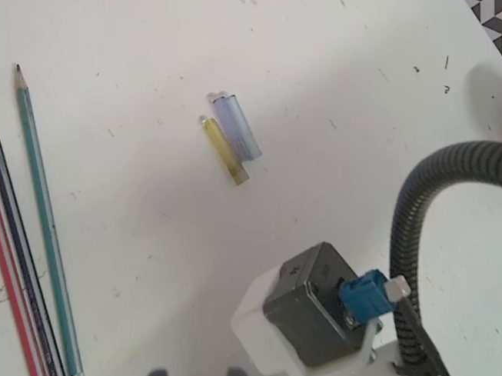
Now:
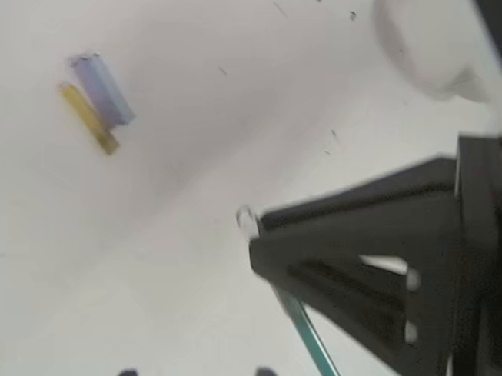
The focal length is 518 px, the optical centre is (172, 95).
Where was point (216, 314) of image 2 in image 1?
hidden
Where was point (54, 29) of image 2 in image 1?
[198, 68]
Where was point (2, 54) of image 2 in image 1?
[157, 84]
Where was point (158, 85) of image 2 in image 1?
[280, 130]
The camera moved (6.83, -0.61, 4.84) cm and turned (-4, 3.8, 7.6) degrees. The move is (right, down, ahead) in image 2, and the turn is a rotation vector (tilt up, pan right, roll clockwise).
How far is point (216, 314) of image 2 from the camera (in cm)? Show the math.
Match in image 1: hidden, so can't triangulate
Depth ≈ 31.6 cm
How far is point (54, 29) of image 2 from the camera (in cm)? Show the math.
Match in image 1: (198, 68)
Lens distortion: small
With the camera's turn undone = (198, 68) rotated by (4, -3.8, -7.6) degrees = (158, 31)
Disparity in x = 158 − 54 = 104 px
Pixels from centre = 158 − 172 = -14 px
Depth = (focal length × move right − pixels from centre × move ahead) / disparity = (518 × 6.83 − (-14) × 4.84) / 104 = (3537.94 − (-67.76)) / 104 = 3605.7 / 104 = 34.7 cm
